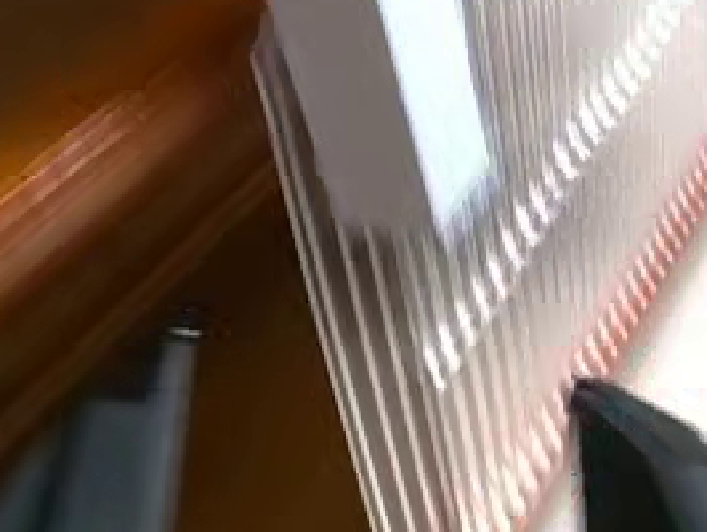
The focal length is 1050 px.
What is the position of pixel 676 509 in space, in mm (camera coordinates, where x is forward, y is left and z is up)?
(86, -26, -20)

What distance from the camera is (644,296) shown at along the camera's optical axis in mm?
332

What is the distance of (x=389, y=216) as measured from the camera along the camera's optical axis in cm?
16.3

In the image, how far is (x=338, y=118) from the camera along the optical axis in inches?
6.12

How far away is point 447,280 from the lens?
218 millimetres

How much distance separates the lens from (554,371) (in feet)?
0.913

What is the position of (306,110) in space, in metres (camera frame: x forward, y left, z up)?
(0.158, 0.007, 0.023)

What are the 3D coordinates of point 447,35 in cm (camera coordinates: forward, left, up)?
(15.6, -1.4, 3.4)

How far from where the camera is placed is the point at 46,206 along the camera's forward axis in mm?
148

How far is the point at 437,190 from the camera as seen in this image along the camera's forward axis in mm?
159

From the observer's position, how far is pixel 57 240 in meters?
0.149

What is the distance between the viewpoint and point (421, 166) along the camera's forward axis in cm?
15.6
